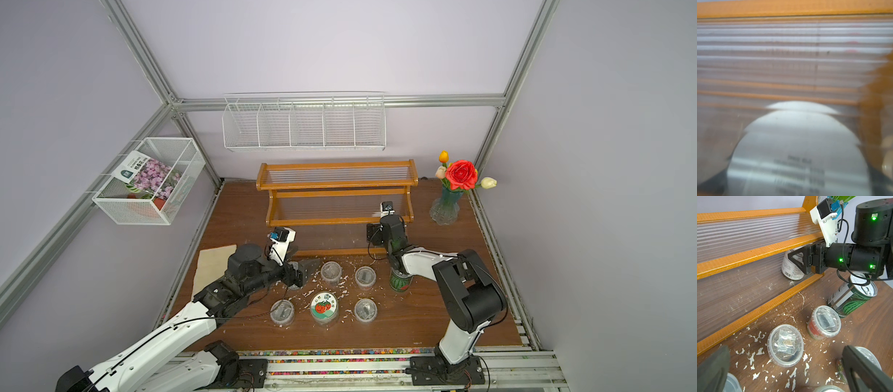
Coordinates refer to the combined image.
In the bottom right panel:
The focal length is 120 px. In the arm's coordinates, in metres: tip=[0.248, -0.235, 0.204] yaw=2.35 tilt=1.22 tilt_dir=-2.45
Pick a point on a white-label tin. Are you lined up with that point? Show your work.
White-label tin: at (790, 271)
Where the gripper would land if it went straight down: (760, 380)
Error right in the image ≈ 0.051 m
Error up in the image ≈ 0.245 m
Image right, in the arm's axes = (cos(yaw), sin(yaw)) = (cos(2.35), sin(2.35)) = (-0.703, 0.711)
Image up, in the arm's axes = (-sin(yaw), cos(yaw)) = (-0.711, -0.703)
Move = error right × image right + error up × image up = 0.051 × (-0.703, 0.711) + 0.245 × (-0.711, -0.703) = (-0.210, -0.136) m
Goal = tip + move = (0.248, -0.235) + (-0.210, -0.136) = (0.038, -0.371) m
Distance to move = √((-0.210)² + (-0.136)²) = 0.250 m
Lined up (within 0.02 m)? 0.250 ≥ 0.02, so no
